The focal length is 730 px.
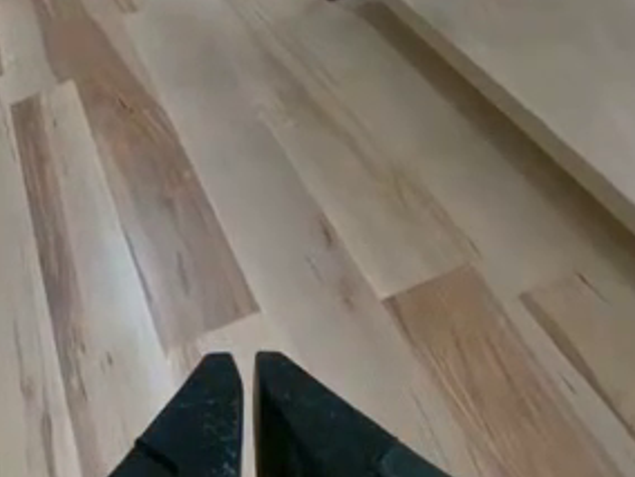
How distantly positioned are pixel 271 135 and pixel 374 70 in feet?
0.215

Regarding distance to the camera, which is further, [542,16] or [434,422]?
[542,16]

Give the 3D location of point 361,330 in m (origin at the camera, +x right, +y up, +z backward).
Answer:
(0.015, -0.035, -0.286)

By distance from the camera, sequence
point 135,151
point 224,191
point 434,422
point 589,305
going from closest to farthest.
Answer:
point 434,422 < point 589,305 < point 224,191 < point 135,151

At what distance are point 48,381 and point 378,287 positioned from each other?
0.142m

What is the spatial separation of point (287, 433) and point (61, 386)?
23.6 cm

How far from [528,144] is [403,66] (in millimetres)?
85

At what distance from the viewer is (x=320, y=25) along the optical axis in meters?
0.430

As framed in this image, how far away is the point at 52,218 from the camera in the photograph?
1.172 feet

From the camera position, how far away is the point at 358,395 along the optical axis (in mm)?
268

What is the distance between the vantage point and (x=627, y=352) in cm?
26.6

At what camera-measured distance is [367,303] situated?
294 millimetres

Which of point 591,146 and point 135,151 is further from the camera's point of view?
point 135,151

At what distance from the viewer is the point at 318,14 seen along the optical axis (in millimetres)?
437

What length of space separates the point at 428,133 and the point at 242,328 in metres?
0.131

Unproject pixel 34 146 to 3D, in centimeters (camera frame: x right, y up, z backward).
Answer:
(-16.3, 5.4, -40.1)

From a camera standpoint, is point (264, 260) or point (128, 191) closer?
point (264, 260)

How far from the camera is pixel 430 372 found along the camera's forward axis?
0.888 ft

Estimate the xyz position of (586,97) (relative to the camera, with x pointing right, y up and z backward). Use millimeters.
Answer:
(94, 50, -285)

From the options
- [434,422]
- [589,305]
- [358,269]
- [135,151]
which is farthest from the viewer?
[135,151]

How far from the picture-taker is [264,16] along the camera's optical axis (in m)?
0.446

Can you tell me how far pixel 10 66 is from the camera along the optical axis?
1.530 ft

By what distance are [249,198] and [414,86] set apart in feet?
0.336
